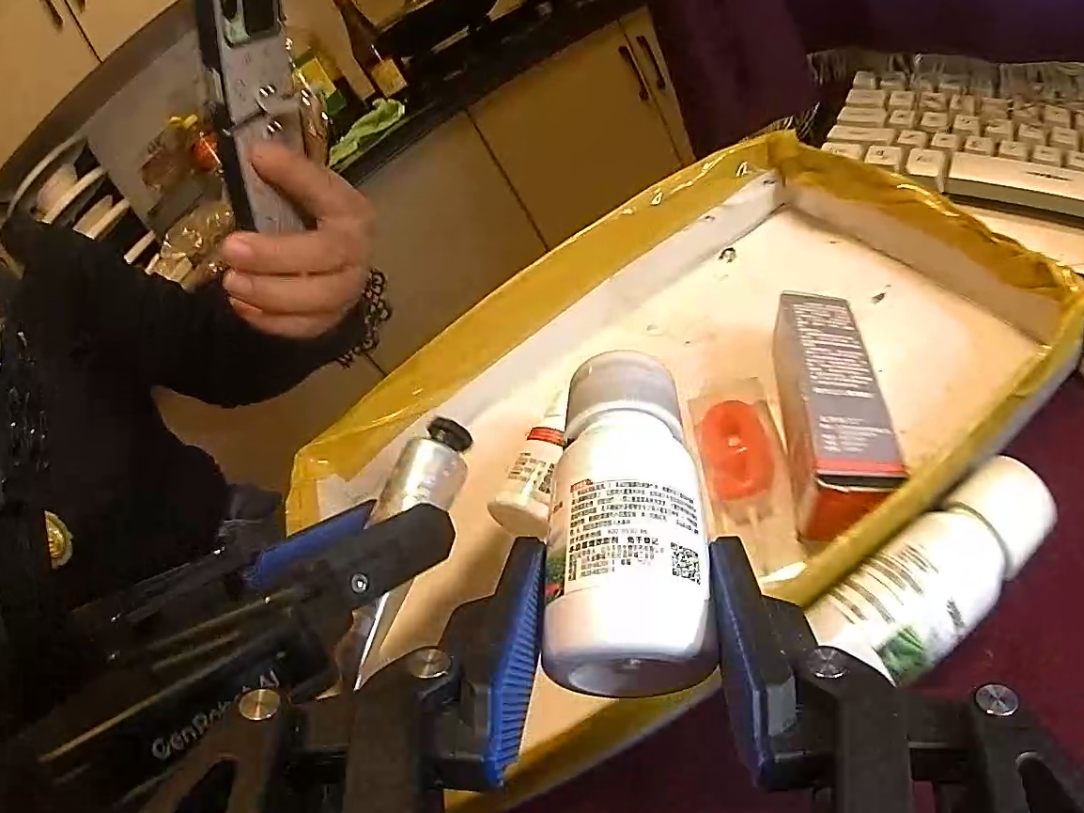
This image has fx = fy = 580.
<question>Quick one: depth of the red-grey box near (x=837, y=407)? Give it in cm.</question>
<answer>16.1cm</answer>
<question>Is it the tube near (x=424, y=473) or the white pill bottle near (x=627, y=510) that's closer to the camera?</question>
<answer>The white pill bottle</answer>
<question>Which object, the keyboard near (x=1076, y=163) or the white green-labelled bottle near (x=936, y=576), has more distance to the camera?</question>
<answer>The keyboard</answer>
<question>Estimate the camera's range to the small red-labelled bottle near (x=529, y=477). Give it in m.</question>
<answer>0.195m</answer>
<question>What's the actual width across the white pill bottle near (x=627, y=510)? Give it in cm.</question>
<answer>3.1cm</answer>
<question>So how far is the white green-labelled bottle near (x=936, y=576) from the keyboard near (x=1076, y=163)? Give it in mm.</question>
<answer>225mm</answer>
